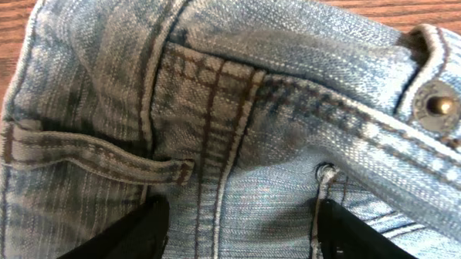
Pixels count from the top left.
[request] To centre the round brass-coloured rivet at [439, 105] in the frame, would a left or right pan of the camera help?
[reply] Right
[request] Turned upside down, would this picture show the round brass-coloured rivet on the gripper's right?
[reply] No
